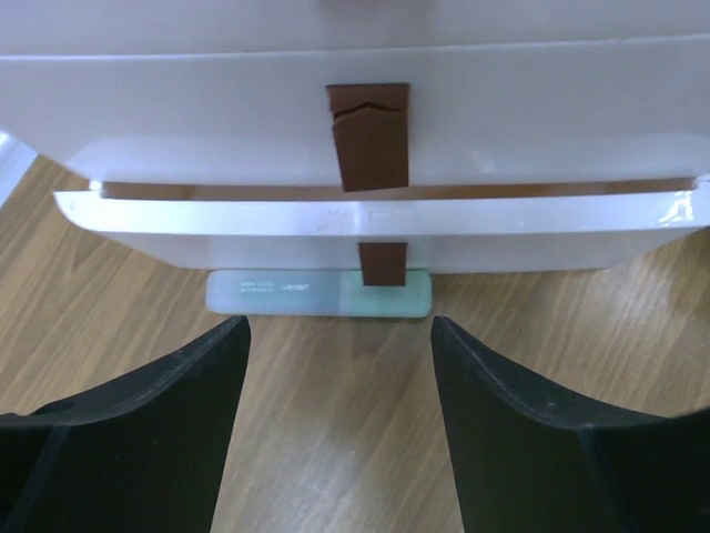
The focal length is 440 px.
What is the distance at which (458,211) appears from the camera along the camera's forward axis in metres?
0.164

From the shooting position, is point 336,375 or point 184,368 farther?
point 336,375

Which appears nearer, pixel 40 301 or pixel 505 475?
pixel 505 475

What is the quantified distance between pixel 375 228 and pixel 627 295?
0.490 ft

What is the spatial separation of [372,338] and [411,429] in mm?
50

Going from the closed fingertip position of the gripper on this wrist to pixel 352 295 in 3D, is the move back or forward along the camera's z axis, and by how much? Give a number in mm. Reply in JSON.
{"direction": "forward", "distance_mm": 73}

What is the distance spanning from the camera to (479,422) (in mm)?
93

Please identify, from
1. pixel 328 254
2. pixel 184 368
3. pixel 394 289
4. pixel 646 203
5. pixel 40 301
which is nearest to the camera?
pixel 184 368

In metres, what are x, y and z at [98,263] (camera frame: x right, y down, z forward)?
(-0.153, -0.005, 0.254)

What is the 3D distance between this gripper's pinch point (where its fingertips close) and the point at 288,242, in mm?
49

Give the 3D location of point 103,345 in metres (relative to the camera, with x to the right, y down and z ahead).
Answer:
(-0.144, 0.042, 0.244)

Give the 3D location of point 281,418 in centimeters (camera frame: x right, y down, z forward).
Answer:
(-4.0, 7.7, 22.8)

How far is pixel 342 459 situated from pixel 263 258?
10.9 centimetres

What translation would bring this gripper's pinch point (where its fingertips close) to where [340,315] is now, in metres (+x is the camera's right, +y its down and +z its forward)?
(-0.003, 0.004, 0.076)

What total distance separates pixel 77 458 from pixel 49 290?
0.795ft

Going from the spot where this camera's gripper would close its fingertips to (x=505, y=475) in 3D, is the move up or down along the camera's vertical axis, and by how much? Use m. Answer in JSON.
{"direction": "down", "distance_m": 0.018}

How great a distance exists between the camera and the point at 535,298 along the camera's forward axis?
229 mm

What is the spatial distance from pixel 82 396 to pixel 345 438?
0.161 m

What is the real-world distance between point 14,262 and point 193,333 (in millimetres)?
124

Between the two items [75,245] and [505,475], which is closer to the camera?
[505,475]

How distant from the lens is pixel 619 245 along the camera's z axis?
0.181m

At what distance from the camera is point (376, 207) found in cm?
16.8

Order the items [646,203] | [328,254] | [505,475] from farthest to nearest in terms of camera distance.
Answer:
1. [328,254]
2. [646,203]
3. [505,475]

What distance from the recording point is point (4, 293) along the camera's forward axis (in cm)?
25.5

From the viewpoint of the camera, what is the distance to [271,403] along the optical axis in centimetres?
22.9

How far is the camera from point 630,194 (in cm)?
15.9

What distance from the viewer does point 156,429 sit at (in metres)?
0.082
